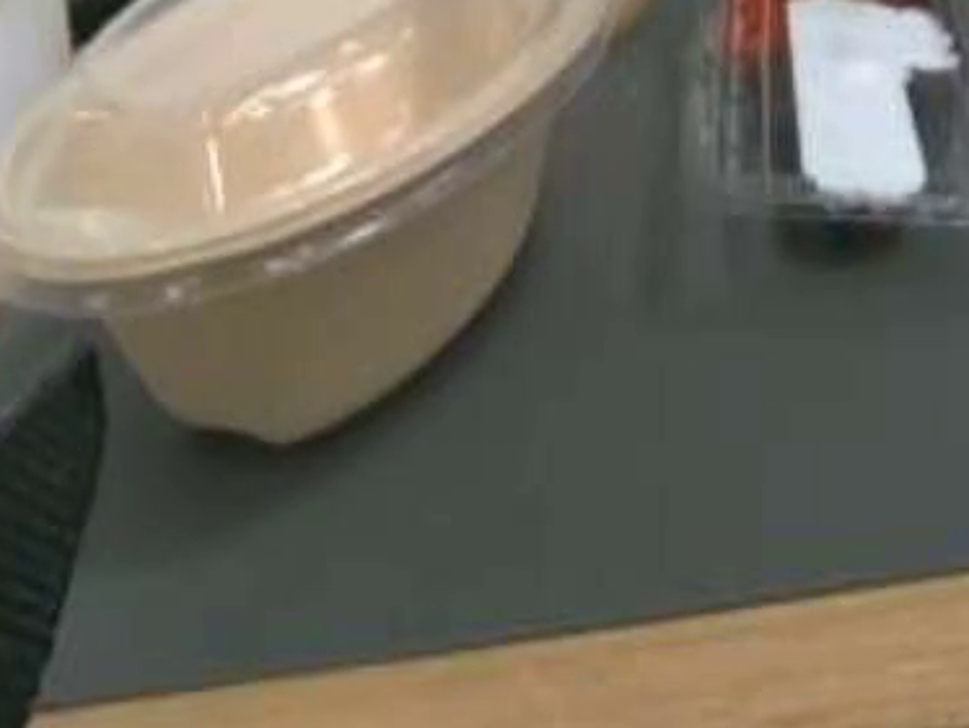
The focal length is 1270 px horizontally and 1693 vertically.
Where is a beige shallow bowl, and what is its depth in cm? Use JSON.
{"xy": [275, 172], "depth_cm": 28.4}
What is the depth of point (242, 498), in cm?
31.2
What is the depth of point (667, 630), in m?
0.251
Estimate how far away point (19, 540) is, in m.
0.102
